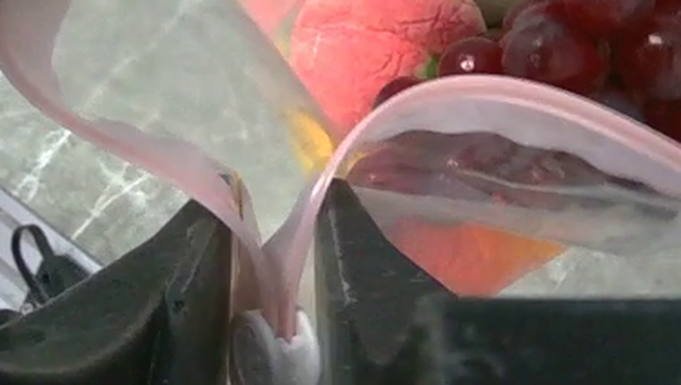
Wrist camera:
[request] Please report the distance between the lens and the surface at (249, 82). (Unit: centimeters)
[reply] 46.1
[request] Which of these two is further from the camera: the surface at (518, 39), the surface at (483, 0)?
[reply] surface at (483, 0)
[request] Find the depth of the surface at (53, 253). (Unit: centimeters)
[reply] 51.1
[request] Can you tell me whether the surface at (24, 240) or the surface at (380, 15) is closer to the camera?
[reply] surface at (380, 15)
[request] How far away does the surface at (93, 24) sit from the point where this was shot (centimeters)?
[reply] 51.1
[request] Please estimate how far the surface at (53, 253) lies from the surface at (483, 0). (Unit: centimeters)
[reply] 34.2
